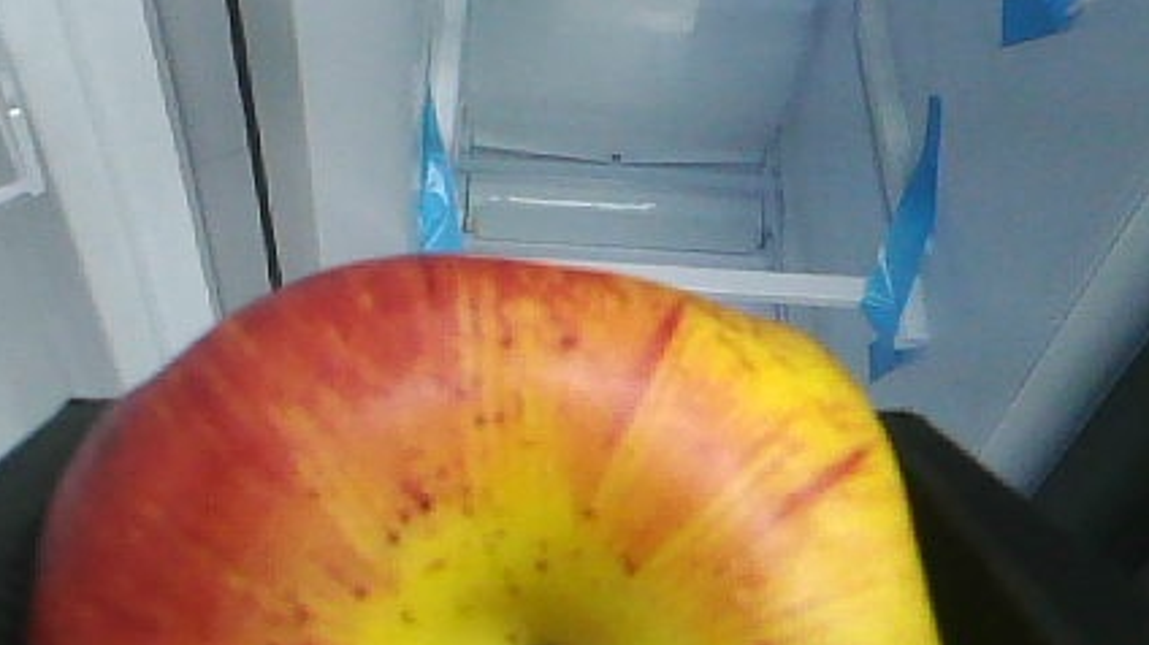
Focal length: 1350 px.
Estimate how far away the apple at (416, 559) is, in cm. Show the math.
Physical size ≈ 5.7 cm
Endpoints: (42, 559), (917, 559)
Size in the image = 917 − 42 = 875 px
Depth = focal length × physical size ÷ size in the image = 1350 × 5.7 ÷ 875 = 8.8 cm
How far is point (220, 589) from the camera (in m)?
0.077
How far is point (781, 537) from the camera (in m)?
0.082
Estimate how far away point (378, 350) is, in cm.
9.1
